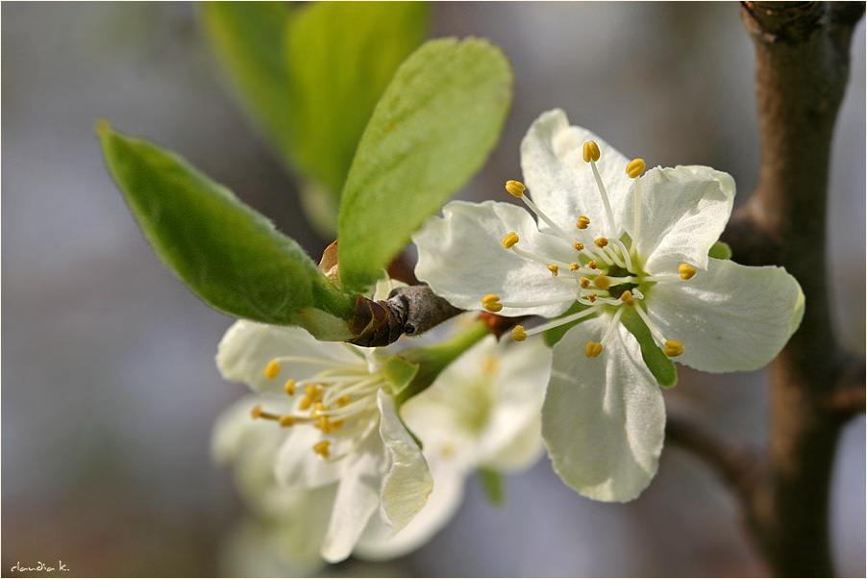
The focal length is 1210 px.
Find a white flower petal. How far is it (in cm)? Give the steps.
Position in the image: (602, 415)
Endpoints: (590, 320), (613, 499)
Size in pixels = sqrt((613 - 590)**2 + (499 - 320)**2) = 180 px
Physical size ~ 1.2 cm
Distance = focal length * physical size / size in pixels = 1210 * 1.2 / 180 = 8.1 cm
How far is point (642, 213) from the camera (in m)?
0.082
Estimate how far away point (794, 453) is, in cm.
10.4
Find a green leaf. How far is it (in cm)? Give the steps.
Position in the image: (222, 242)
Endpoints: (97, 133), (349, 337)
Size in pixels = sqrt((349 - 97)**2 + (337 - 133)**2) = 324 px
Physical size ~ 1.8 cm
Distance = focal length * physical size / size in pixels = 1210 * 1.8 / 324 = 6.7 cm
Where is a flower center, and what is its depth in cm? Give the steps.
Position in the image: (593, 265)
Endpoints: (516, 181), (670, 356)
Size in pixels = sqrt((670 - 516)**2 + (356 - 181)**2) = 233 px
Physical size ~ 1.6 cm
Distance = focal length * physical size / size in pixels = 1210 * 1.6 / 233 = 8.3 cm
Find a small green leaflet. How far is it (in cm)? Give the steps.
Position in the image: (420, 148)
Endpoints: (341, 281), (485, 42)
Size in pixels = sqrt((485 - 341)**2 + (281 - 42)**2) = 279 px
Physical size ~ 1.6 cm
Distance = focal length * physical size / size in pixels = 1210 * 1.6 / 279 = 6.9 cm
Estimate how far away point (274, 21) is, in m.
0.120
